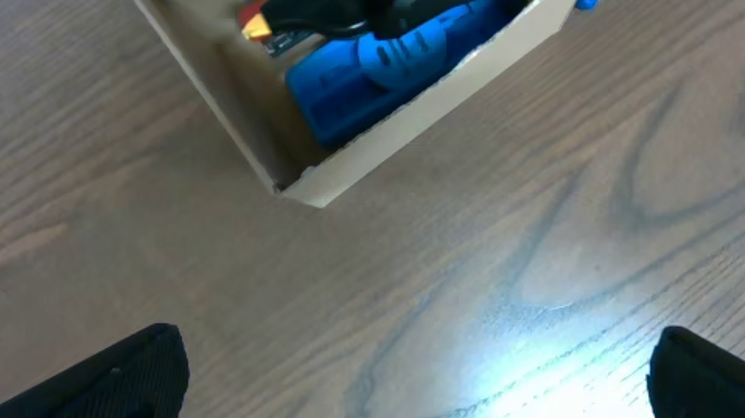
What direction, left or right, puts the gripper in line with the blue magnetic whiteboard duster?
Left

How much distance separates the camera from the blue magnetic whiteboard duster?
Around 0.301 metres

